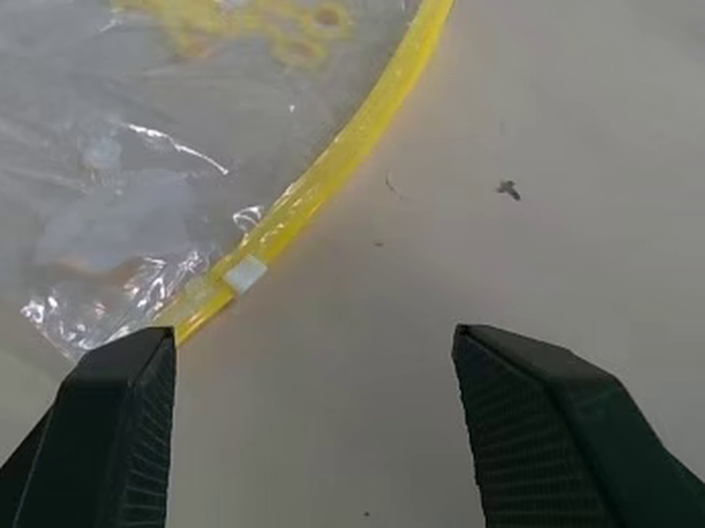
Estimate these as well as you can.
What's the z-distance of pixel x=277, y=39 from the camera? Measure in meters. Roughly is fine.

0.28 meters

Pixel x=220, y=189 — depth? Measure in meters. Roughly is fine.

0.23 meters

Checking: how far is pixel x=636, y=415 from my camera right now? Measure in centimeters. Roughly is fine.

7 centimeters

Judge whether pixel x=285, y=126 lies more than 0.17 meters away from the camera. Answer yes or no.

yes

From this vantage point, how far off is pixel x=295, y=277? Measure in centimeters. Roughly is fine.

21 centimeters

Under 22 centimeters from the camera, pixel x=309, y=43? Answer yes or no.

no

